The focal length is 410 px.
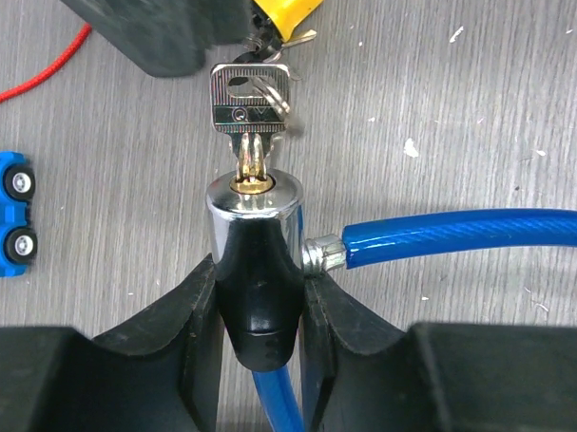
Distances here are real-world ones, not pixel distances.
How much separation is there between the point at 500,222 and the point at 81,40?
308 mm

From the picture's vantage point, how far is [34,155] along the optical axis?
0.31 metres

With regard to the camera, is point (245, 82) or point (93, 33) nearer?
point (245, 82)

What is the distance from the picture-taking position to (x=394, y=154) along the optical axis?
234 millimetres

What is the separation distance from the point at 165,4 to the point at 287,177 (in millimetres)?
49

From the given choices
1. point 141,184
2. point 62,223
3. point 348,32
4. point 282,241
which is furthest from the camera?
point 62,223

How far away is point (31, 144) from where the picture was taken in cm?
31.4

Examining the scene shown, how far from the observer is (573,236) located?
0.13 m

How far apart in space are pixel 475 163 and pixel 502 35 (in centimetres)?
6.8

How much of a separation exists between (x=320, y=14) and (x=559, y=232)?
0.18 m

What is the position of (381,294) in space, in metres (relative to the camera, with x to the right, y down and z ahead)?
(0.052, 0.045, 0.236)

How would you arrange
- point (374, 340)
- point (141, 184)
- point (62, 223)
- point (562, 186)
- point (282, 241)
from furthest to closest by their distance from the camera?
point (62, 223) → point (141, 184) → point (562, 186) → point (282, 241) → point (374, 340)

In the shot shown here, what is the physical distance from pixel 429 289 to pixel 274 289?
0.15 meters

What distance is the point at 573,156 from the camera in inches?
8.24

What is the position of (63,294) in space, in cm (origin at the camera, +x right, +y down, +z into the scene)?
(-17.3, 6.0, 30.5)

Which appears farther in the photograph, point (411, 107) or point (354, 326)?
point (411, 107)

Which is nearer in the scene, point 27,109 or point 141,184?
point 141,184

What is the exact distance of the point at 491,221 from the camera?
124 millimetres

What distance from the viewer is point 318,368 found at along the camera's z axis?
0.07 metres

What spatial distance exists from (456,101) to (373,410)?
209 mm

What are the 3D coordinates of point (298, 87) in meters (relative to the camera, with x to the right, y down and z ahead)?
(0.005, -0.078, 0.250)

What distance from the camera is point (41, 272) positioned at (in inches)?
12.26

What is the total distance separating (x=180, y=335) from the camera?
7.6 cm
